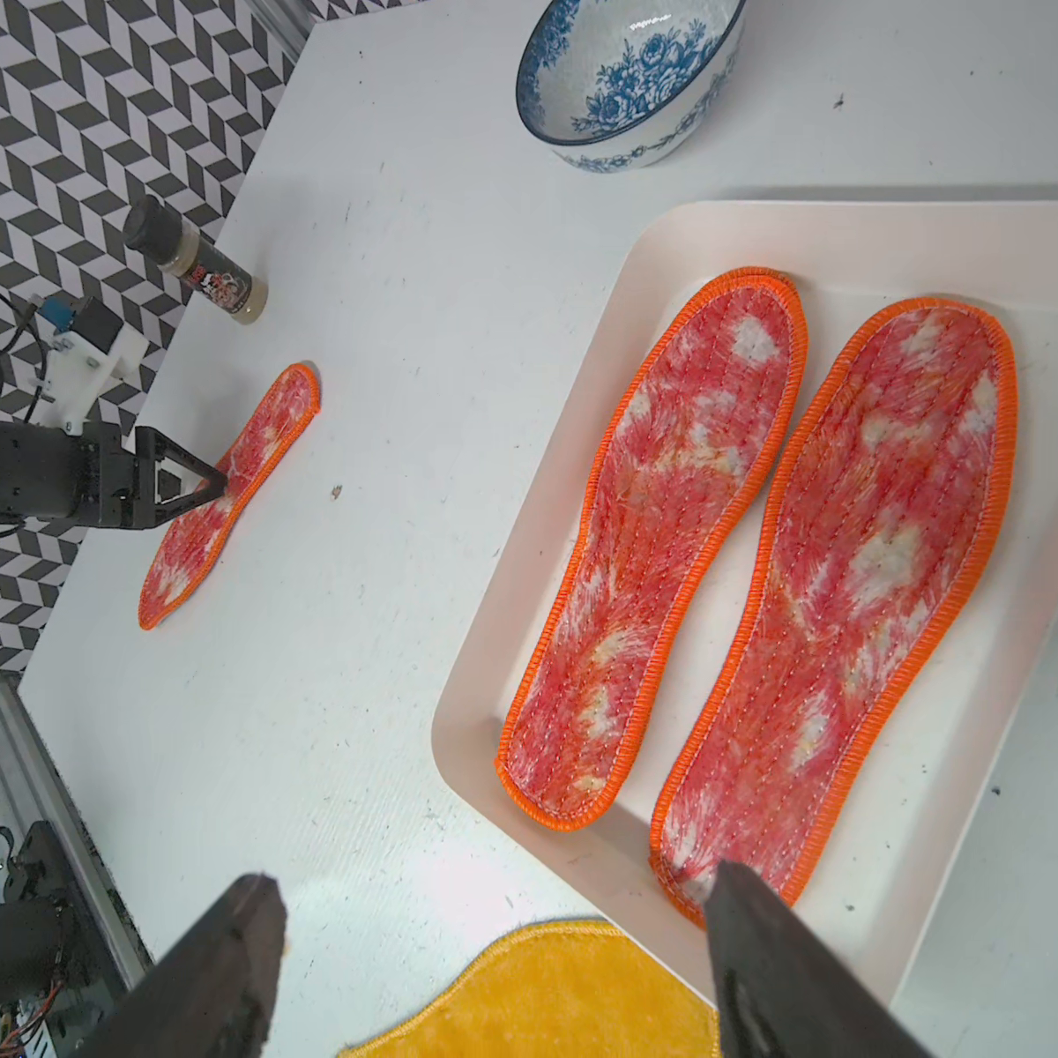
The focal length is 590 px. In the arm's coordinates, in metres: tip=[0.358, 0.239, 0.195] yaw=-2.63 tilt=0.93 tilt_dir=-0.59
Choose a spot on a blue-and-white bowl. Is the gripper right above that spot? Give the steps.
Blue-and-white bowl: at (622, 63)
Going straight down, the gripper lands at: (680, 821)
Error right in the image ≈ 0.015 m (as if seen from straight overhead; perspective puts the point's pixel left of the landing spot)
Error up in the image ≈ 0.379 m
Image right, in the arm's axes = (cos(yaw), sin(yaw)) = (cos(-2.63), sin(-2.63)) = (-0.872, -0.490)
Image up, in the arm's axes = (-sin(yaw), cos(yaw)) = (0.490, -0.872)
Move = error right × image right + error up × image up = 0.015 × (-0.872, -0.490) + 0.379 × (0.490, -0.872) = (0.173, -0.338) m
Target = tip + move = (0.358, 0.239) + (0.173, -0.338) = (0.531, -0.099) m
Length of the move = √(0.173² + (-0.338)²) = 0.380 m
Lined up (within 0.02 m)? 0.380 ≥ 0.02, so no
